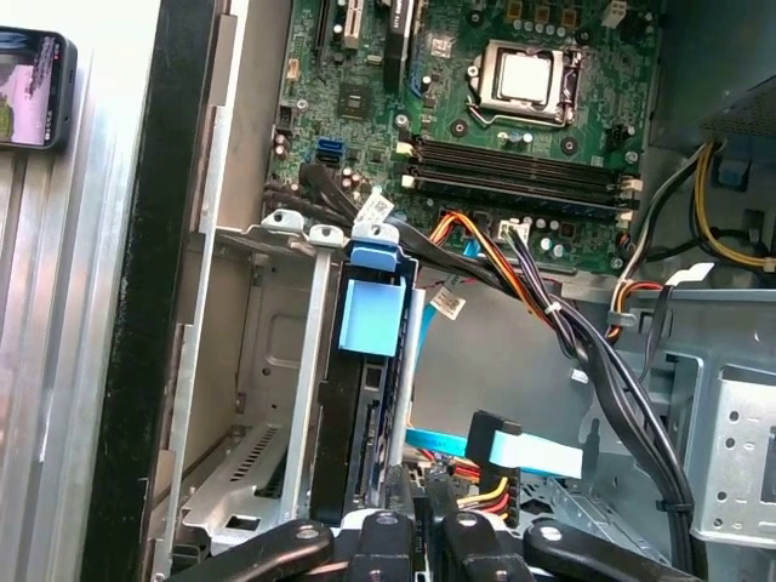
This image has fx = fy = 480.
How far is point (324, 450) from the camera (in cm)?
18.1
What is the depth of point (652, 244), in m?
0.329
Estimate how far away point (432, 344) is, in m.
0.338
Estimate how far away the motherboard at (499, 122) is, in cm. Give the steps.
True size ≈ 24.4 cm
Endpoints: (281, 96), (643, 140)
Size in pixels = √((643 - 281)² + (140 - 96)²) = 365 px
Distance from the camera = focal length · true size / size in pixels = 480 · 24.4 / 365 = 32.1 cm
